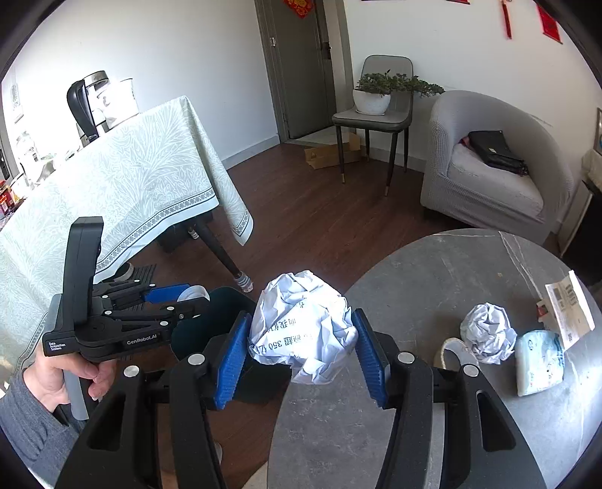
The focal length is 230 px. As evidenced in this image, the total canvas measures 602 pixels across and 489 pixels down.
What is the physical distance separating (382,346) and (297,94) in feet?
8.176

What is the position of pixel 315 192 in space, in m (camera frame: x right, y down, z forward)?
(0.093, -0.365, 1.359)

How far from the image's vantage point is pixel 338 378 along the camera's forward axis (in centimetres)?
16.0

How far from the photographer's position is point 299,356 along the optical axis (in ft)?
0.299

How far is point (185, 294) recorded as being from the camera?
24.1 cm

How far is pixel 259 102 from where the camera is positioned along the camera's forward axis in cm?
178.2

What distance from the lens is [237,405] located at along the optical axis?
0.578 meters

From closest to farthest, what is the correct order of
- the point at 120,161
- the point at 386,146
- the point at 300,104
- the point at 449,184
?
1. the point at 120,161
2. the point at 449,184
3. the point at 386,146
4. the point at 300,104

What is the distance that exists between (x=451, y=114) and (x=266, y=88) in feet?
5.612

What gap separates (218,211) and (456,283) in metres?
1.376

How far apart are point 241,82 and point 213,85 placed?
0.271 meters

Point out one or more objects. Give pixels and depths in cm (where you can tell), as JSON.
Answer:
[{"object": "bin", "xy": [226, 301], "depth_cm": 57.8}, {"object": "crumpled paper ball", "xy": [301, 331], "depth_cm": 9.5}, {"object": "tissue pack", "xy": [539, 361]}, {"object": "cardboard tape ring", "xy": [449, 346]}, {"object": "opened envelope", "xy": [568, 309]}]

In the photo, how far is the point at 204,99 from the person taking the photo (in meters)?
1.414

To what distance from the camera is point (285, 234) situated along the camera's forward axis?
1115mm

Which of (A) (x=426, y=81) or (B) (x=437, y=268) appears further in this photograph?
(A) (x=426, y=81)

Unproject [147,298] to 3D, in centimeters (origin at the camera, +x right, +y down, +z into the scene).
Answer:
(-16.8, 5.0, 21.0)

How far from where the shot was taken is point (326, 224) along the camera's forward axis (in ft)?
3.693

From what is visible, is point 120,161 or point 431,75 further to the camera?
point 431,75
